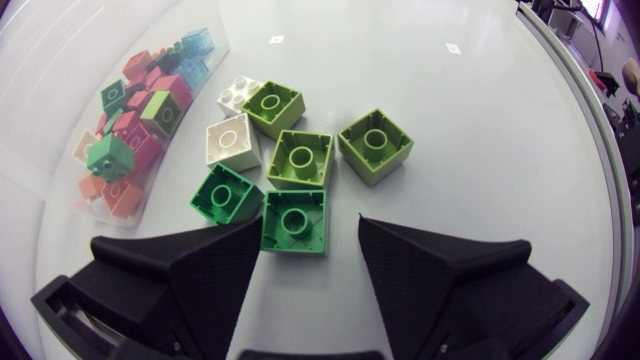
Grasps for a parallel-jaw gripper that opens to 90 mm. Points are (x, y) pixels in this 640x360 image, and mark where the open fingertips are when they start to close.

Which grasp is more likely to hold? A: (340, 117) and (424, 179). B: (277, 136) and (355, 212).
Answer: A

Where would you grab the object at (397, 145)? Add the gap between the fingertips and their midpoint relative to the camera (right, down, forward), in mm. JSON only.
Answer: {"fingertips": [[343, 119], [358, 210]], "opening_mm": 64, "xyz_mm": [24, -2, 136]}

